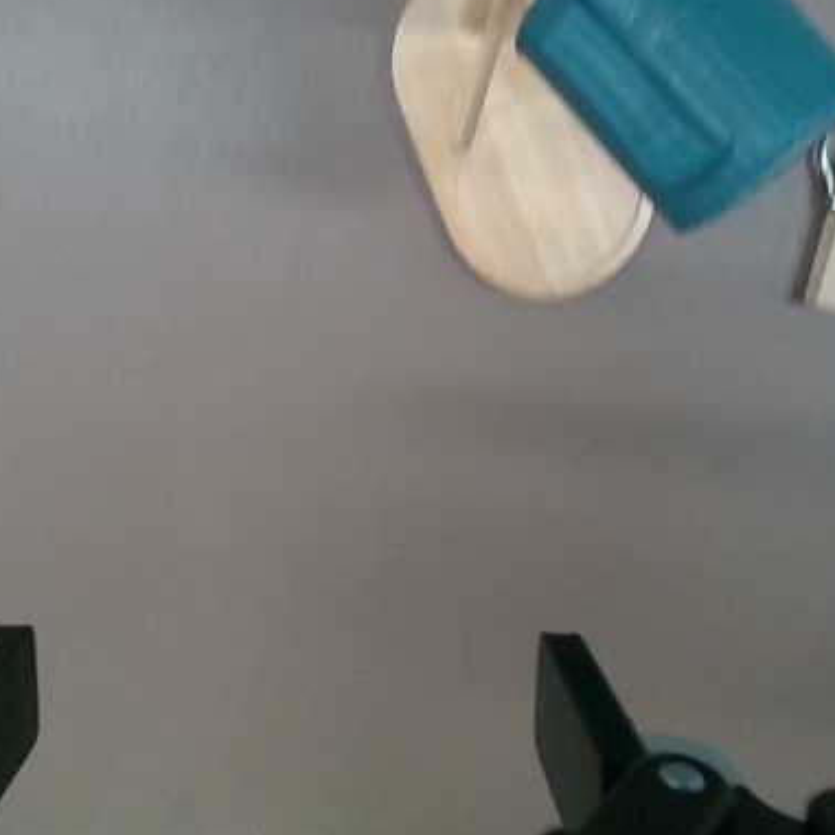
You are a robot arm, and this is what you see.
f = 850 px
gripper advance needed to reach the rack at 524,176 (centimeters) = 39
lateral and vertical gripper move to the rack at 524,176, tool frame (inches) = right by 5, then up by 6
